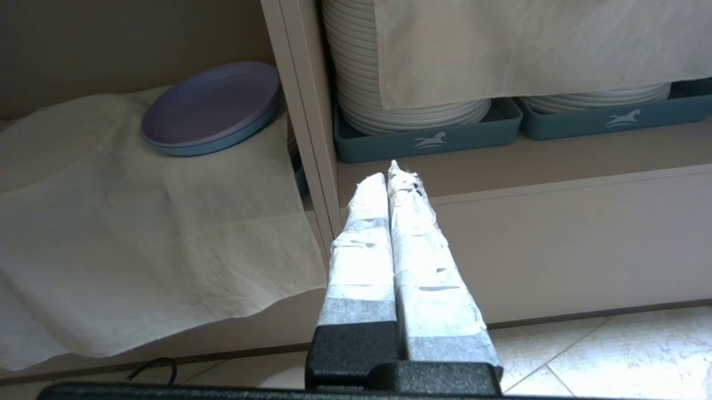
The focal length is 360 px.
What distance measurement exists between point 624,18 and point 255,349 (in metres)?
0.734

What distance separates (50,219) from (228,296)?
0.771ft

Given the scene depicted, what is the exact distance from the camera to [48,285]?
46.0 centimetres

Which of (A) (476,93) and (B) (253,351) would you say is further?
(B) (253,351)

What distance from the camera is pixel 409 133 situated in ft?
1.532

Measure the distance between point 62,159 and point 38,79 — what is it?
28.6 cm

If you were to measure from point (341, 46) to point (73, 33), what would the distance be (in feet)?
1.596

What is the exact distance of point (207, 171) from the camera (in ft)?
1.398

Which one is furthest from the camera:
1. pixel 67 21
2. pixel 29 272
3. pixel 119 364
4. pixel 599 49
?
pixel 119 364

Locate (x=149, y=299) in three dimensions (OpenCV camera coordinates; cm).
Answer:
(-27.9, 13.3, 47.0)

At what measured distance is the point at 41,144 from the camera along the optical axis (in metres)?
0.507

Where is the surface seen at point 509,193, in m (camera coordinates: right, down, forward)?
(0.183, -0.008, 0.434)

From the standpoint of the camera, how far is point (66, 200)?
434 millimetres

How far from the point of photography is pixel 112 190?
0.438 m

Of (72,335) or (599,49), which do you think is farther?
(72,335)

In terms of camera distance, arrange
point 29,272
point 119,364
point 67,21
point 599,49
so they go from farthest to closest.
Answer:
1. point 119,364
2. point 67,21
3. point 29,272
4. point 599,49

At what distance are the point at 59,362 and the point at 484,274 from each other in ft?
2.598

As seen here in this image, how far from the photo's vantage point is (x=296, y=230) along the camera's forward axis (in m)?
0.450

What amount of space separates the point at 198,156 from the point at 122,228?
0.133 metres

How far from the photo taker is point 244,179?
1.402ft

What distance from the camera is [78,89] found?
63.6cm

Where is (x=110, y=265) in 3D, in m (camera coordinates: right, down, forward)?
(-0.317, 0.084, 0.451)

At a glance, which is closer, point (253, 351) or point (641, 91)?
point (641, 91)
